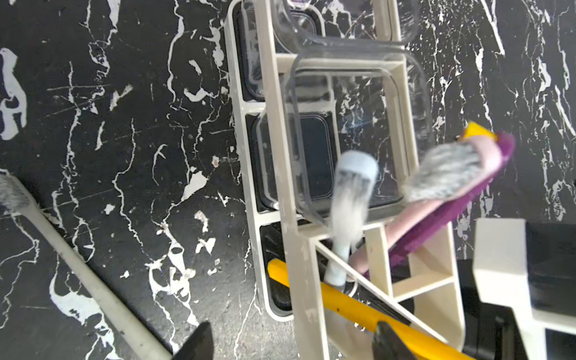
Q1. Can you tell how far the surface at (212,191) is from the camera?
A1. Approx. 0.211 meters

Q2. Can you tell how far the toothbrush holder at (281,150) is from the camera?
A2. Approx. 0.130 meters

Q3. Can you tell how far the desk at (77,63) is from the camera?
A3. Approx. 0.186 meters

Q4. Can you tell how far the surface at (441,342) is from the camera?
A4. Approx. 0.129 meters

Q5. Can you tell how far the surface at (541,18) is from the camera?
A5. Approx. 0.369 meters

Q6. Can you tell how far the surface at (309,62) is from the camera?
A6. Approx. 0.134 meters

